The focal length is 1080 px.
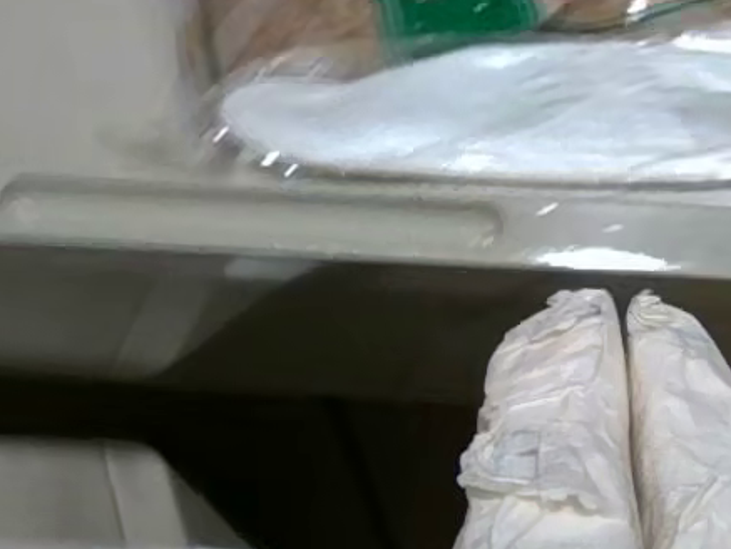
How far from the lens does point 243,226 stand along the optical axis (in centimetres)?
27.7

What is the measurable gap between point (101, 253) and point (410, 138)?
115 mm

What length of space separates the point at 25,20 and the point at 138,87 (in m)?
0.063

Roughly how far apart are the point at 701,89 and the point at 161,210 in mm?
191

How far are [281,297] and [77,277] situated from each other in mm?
55

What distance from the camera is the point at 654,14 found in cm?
48.5

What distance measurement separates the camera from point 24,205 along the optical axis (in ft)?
0.938

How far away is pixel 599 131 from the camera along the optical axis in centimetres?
35.1

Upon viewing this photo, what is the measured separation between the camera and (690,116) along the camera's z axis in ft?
1.153

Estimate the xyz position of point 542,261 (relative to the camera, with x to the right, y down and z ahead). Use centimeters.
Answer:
(4.4, -0.2, 26.2)

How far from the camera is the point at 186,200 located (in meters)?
0.281

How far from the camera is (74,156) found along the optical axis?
1.707ft

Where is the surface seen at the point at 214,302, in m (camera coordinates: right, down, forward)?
(-0.042, 0.009, 0.326)

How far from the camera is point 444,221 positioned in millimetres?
271

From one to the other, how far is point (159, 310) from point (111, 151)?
196mm

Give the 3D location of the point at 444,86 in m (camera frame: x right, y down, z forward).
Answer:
(0.028, -0.063, 0.379)

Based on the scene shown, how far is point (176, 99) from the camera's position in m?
0.522
